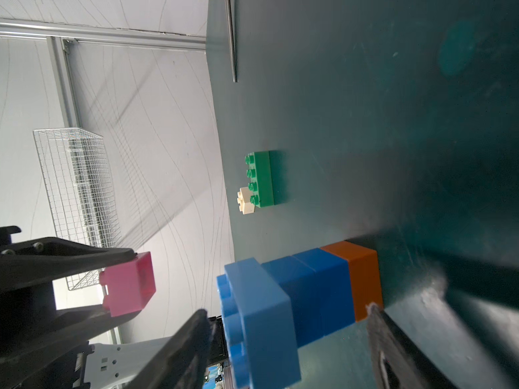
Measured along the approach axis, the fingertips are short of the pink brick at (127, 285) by 5.9cm.
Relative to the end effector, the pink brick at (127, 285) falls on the left.
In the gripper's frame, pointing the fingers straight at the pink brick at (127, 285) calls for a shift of 11.8cm left and 4.4cm down.
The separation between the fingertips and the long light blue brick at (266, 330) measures 1.7cm.
